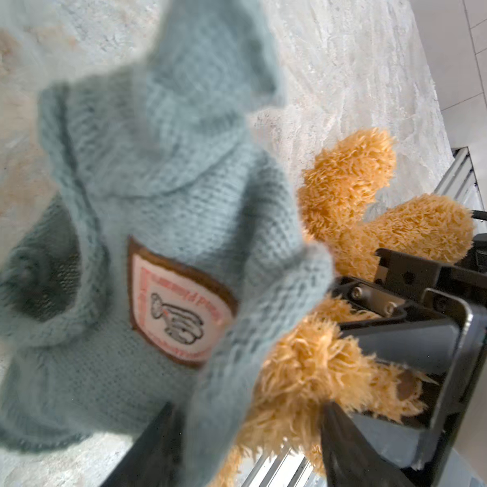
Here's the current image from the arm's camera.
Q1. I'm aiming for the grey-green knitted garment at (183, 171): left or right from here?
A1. left

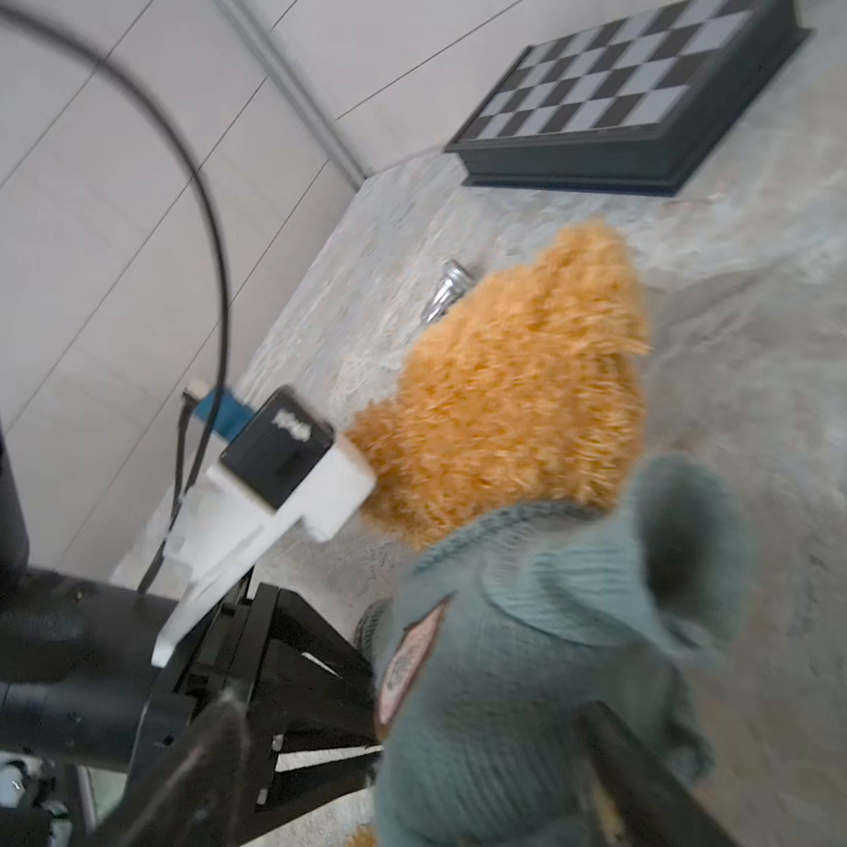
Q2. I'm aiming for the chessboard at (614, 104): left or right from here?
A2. right

